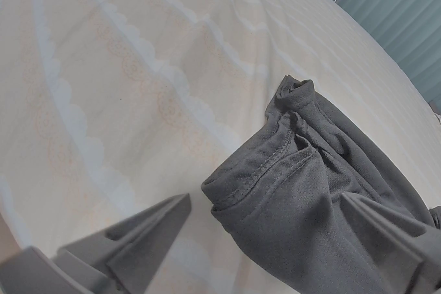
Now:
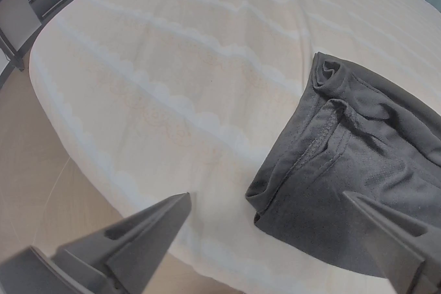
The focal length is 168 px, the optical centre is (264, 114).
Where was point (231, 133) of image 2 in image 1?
[114, 178]
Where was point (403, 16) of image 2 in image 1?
[375, 78]
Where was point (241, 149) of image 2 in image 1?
[120, 205]
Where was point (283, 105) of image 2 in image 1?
[196, 158]
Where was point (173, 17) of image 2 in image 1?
[125, 8]
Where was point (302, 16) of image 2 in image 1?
[267, 50]
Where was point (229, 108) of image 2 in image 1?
[123, 143]
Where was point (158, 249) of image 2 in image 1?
on the gripper
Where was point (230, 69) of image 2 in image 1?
[147, 91]
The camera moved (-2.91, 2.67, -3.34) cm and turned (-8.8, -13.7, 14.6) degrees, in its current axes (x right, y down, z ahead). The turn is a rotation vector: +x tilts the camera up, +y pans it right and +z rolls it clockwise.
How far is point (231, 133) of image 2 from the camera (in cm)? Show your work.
In image 1: (114, 178)
Lens distortion: too large to triangulate
Depth ≈ 12.9 cm
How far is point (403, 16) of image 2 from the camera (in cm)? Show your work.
In image 1: (375, 78)
Lens distortion: too large to triangulate
Depth ≈ 33.6 cm
